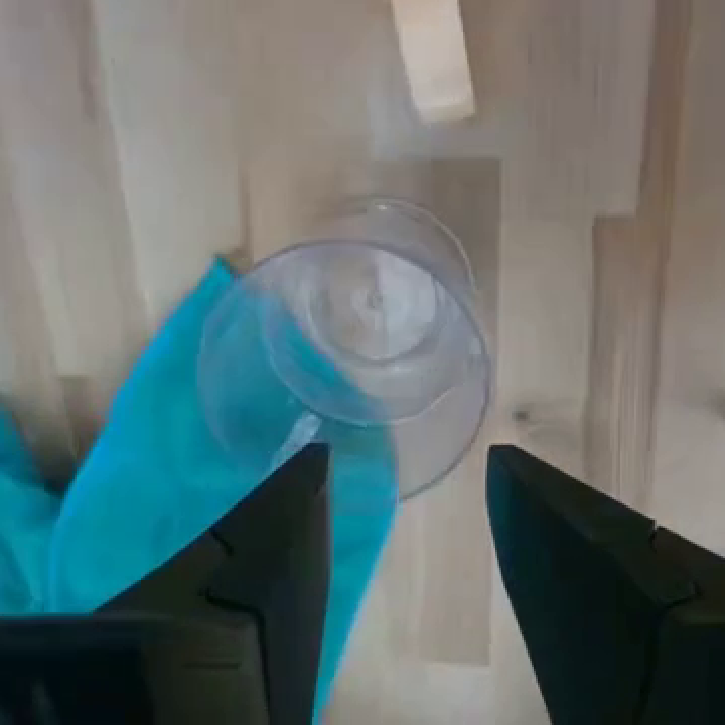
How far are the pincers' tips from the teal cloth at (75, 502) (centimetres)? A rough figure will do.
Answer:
19 centimetres
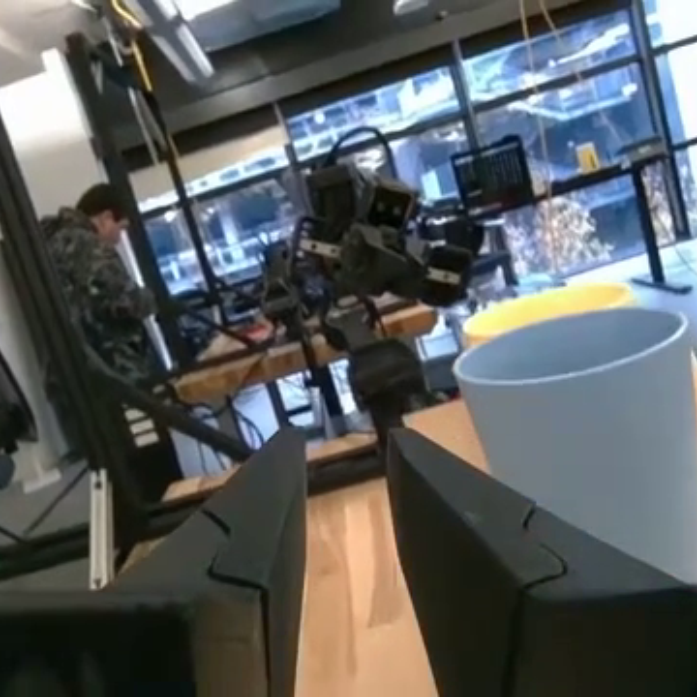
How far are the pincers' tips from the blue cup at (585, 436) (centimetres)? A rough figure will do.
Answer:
11 centimetres
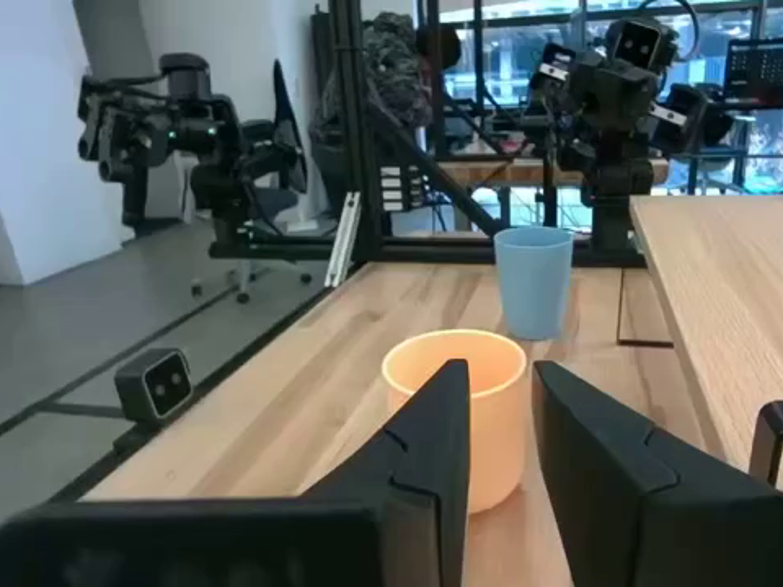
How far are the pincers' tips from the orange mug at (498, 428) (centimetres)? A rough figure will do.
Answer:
20 centimetres
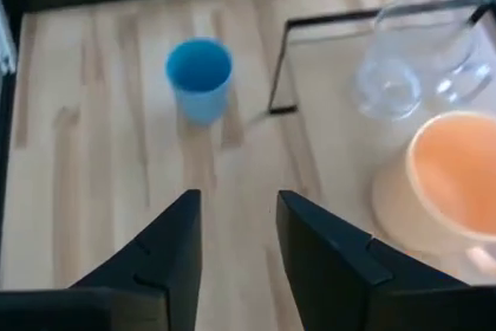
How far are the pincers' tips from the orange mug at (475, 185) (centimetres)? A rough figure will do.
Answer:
25 centimetres
